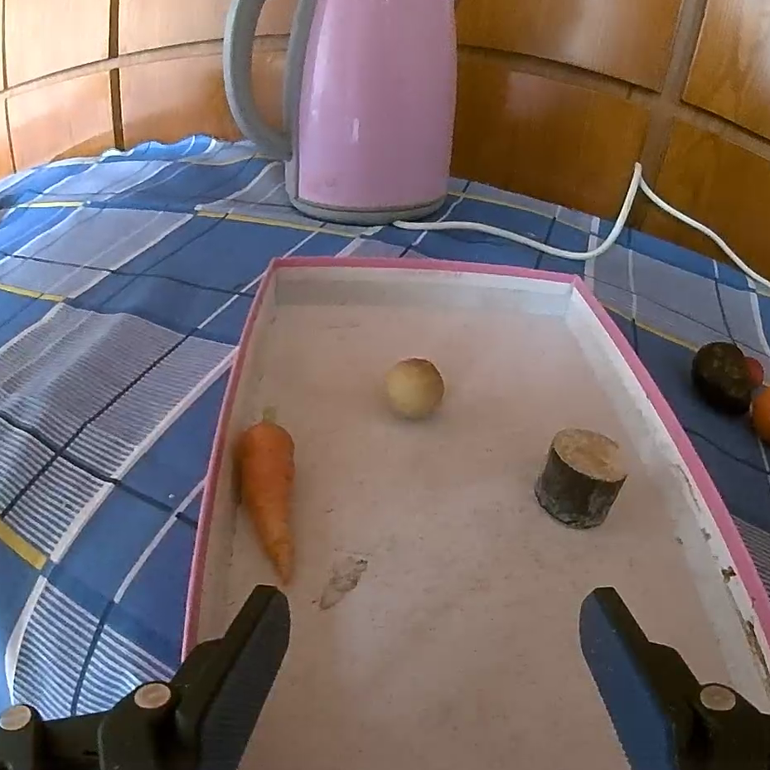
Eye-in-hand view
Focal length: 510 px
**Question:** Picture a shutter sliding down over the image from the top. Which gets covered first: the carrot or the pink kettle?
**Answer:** The pink kettle

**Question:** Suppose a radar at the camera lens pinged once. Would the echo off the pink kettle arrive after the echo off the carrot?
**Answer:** Yes

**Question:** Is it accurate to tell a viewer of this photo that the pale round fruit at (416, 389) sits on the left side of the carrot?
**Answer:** No

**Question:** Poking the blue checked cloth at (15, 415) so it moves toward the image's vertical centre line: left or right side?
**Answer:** Left

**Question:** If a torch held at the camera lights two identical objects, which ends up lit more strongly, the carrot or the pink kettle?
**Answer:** The carrot

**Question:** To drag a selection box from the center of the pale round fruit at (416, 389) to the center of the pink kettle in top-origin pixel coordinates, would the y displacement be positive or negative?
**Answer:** Negative

